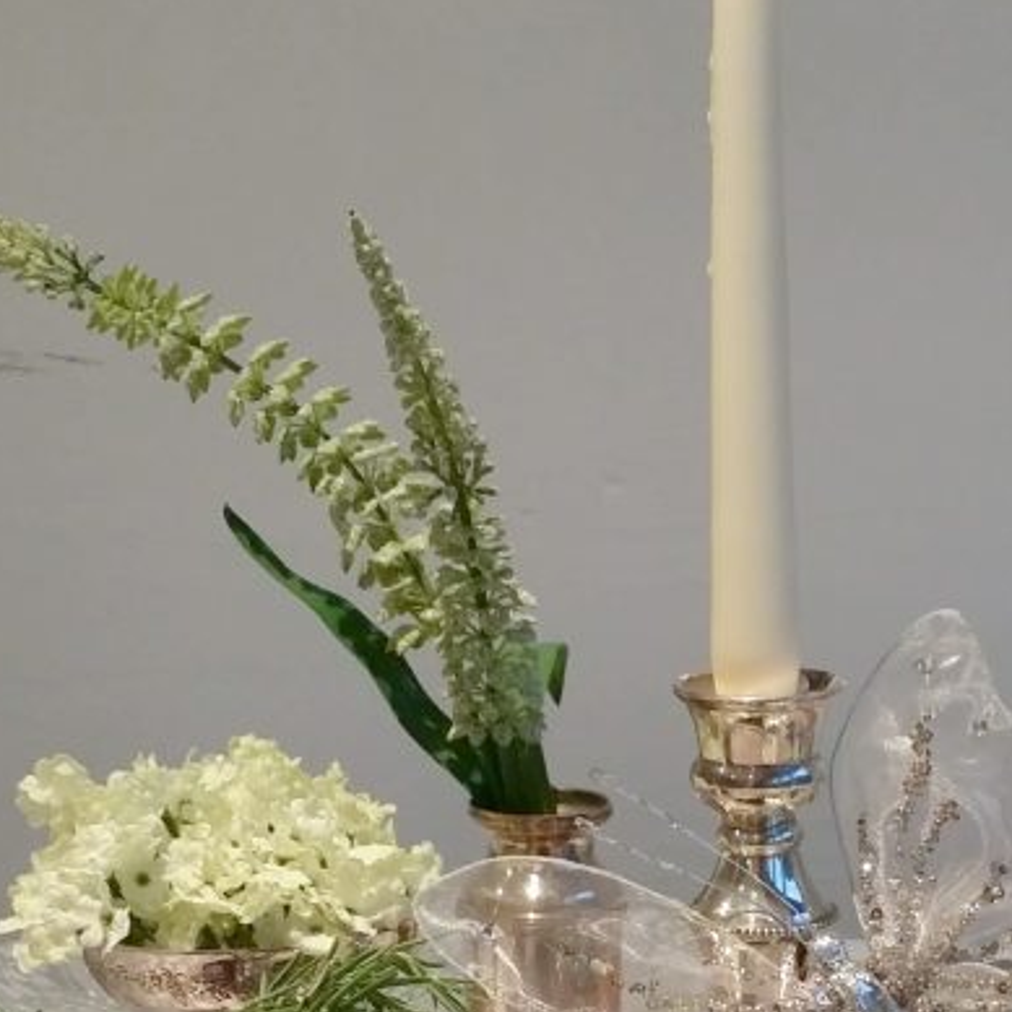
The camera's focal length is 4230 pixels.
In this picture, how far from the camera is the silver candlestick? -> In camera coordinates, the silver candlestick has a depth of 112.3 centimeters.
